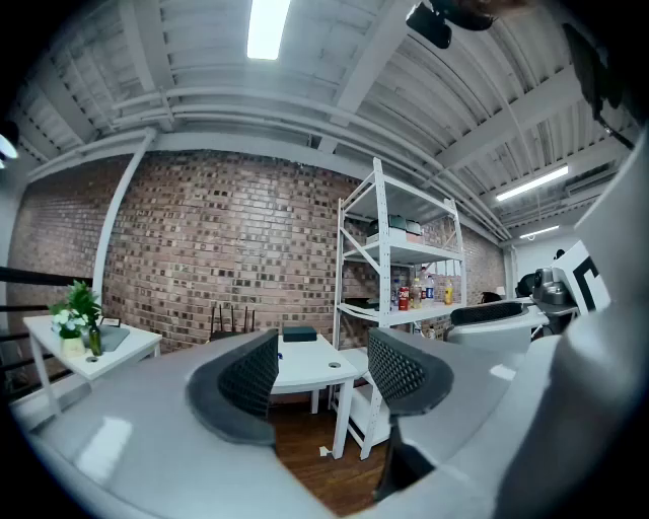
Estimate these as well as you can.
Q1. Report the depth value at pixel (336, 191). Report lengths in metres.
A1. Depth: 1.500 metres.

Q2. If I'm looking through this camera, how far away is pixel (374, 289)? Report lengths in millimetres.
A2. 1440 millimetres or so.

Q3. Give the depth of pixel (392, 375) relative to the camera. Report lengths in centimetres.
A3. Close to 6.4 centimetres.

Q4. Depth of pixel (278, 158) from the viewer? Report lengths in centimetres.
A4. Looks like 134.2 centimetres.

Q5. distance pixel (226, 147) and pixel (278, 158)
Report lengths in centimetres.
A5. Just about 54.3 centimetres.

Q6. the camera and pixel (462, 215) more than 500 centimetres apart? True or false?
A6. False

